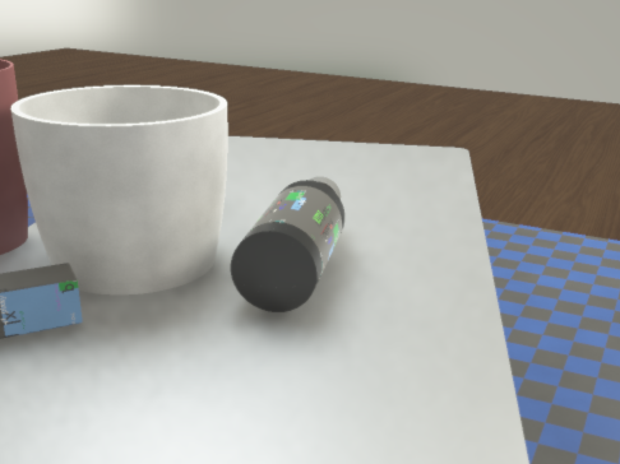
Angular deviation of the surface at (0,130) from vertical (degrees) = 1
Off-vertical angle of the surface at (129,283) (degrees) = 13
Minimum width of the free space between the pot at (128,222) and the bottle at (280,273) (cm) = 2.4
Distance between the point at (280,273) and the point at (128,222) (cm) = 9.1
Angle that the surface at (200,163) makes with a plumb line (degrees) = 2
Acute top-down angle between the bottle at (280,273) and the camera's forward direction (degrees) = 11
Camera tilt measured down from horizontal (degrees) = 21
